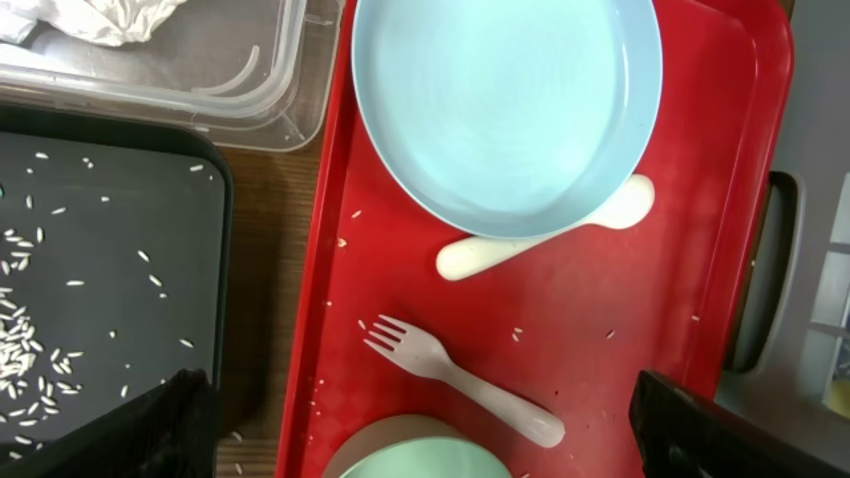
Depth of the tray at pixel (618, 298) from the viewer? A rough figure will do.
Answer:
29 centimetres
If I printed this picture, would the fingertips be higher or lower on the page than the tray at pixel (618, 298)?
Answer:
lower
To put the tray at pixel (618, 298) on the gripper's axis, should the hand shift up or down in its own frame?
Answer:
down
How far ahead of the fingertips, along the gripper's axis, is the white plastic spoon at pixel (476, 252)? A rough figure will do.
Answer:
15 centimetres
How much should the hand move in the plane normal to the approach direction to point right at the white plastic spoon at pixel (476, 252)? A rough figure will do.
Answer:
right by 3 centimetres / down by 5 centimetres
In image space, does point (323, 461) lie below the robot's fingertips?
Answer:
yes
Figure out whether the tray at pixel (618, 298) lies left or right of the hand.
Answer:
right
